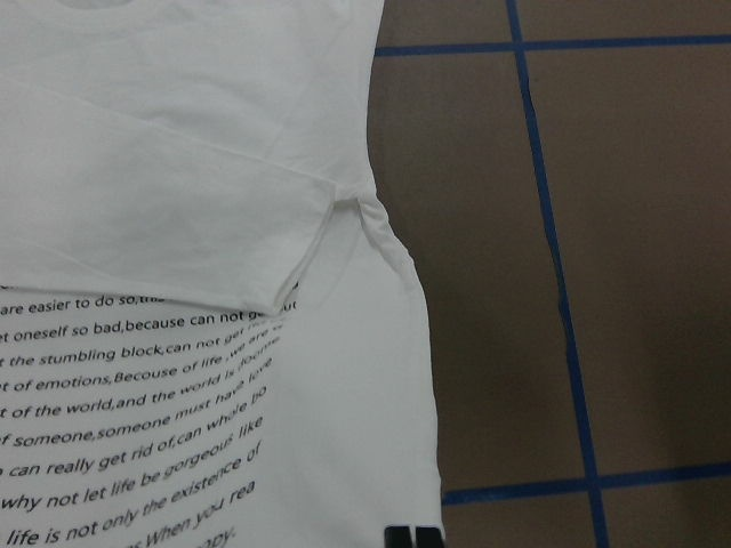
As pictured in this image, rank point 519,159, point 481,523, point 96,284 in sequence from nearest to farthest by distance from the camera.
point 481,523 → point 96,284 → point 519,159

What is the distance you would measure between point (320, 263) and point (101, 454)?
0.718ft

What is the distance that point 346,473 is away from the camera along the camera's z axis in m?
0.37

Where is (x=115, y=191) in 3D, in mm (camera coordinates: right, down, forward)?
(-214, -69, 450)

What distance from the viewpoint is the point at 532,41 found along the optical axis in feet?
1.70

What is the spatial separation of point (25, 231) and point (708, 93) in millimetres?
637

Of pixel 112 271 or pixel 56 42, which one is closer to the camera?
pixel 112 271

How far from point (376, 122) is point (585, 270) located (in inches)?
8.98

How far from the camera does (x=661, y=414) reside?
42.9 centimetres

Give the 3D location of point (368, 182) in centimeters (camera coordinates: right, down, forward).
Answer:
(0.1, -7.9, 46.3)

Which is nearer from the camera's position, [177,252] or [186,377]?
[186,377]

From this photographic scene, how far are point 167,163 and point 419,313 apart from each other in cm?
25.2

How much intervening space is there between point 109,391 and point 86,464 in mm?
53

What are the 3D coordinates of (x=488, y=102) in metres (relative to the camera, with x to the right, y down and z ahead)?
(0.114, -0.160, 0.497)

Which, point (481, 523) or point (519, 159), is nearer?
point (481, 523)

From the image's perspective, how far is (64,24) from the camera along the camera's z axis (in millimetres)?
491

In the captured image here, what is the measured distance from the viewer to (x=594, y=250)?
46.4 cm

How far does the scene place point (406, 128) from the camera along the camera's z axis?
0.49m

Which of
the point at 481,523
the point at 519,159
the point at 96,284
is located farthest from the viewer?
the point at 519,159

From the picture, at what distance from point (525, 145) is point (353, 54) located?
0.18 m

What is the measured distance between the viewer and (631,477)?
0.42 m

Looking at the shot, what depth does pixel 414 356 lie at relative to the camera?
16.13 inches

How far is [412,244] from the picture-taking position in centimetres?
45.6
